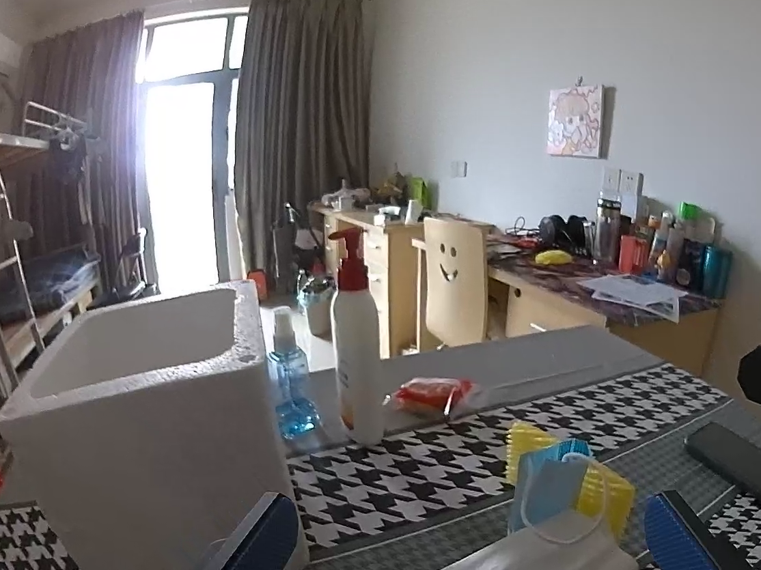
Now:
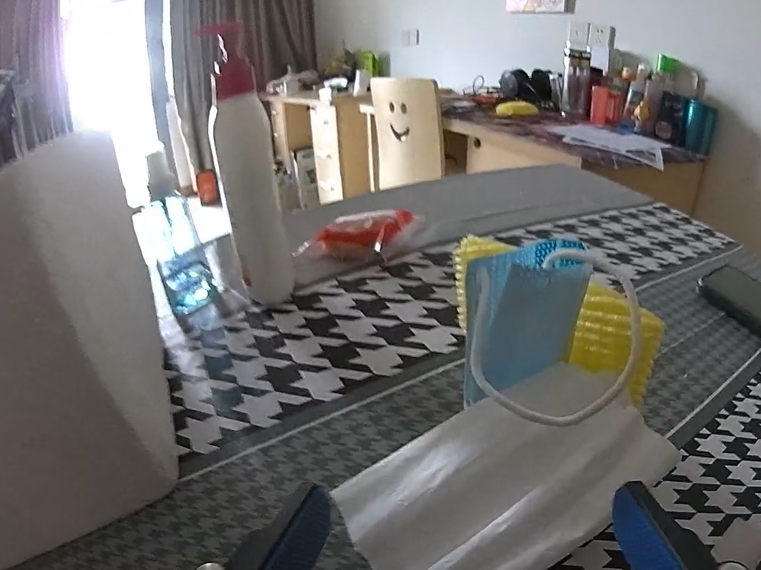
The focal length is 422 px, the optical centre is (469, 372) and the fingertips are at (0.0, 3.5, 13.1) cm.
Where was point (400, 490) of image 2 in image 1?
out of view
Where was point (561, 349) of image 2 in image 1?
[572, 501]
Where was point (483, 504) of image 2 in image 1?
out of view
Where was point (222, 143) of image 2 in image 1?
[344, 324]
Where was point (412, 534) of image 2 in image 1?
out of view
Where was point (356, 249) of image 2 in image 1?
[429, 409]
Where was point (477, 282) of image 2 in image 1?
[526, 466]
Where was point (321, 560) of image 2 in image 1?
out of view
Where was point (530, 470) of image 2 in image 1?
out of view
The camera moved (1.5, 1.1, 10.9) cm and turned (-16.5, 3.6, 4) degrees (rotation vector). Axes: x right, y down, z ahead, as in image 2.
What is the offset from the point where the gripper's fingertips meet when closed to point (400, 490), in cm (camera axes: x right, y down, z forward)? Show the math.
Match in image 1: out of view, so can't triangulate
Depth ≈ 13.9 cm
Right of the camera ≈ -2.3 cm
Down from the camera ≈ 4.1 cm
From the fingertips = (right, down, depth) - fingertips = (-2.3, 4.1, 13.9) - (0.0, 3.5, 13.1) = (-2.3, 0.6, 0.8) cm
Would the fingertips close on that exact spot? maybe
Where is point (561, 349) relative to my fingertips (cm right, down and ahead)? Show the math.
Match in image 1: (572, 501)
Lens distortion: too large to triangulate
Depth ≈ 15.5 cm
Right of the camera = (x - centre x) · depth / focal length = (561 - 469) · 15.5 / 422 = 3.4 cm
Down from the camera = (y - centre y) · depth / focal length = (349 - 372) · 15.5 / 422 = -0.8 cm
From the fingertips = (right, down, depth) - fingertips = (3.4, -0.8, 15.5) - (0.0, 3.5, 13.1) = (3.4, -4.3, 2.4) cm
Would the fingertips close on that exact spot? no
